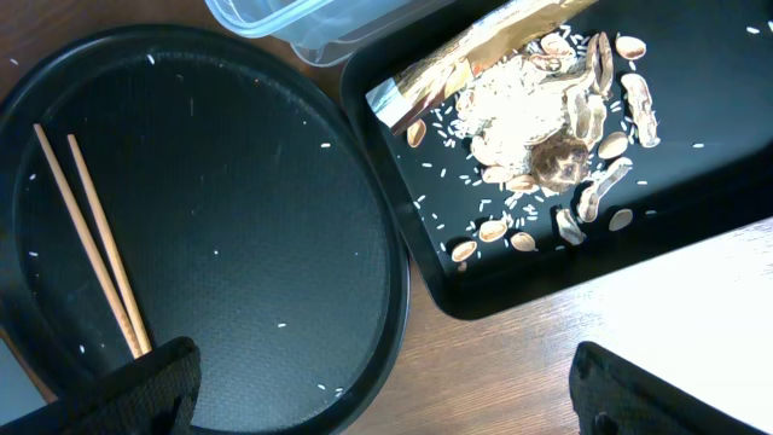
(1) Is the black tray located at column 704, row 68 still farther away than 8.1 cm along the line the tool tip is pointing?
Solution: Yes.
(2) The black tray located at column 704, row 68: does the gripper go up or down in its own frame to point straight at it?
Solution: Up.
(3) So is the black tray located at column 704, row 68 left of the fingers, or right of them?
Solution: Right.
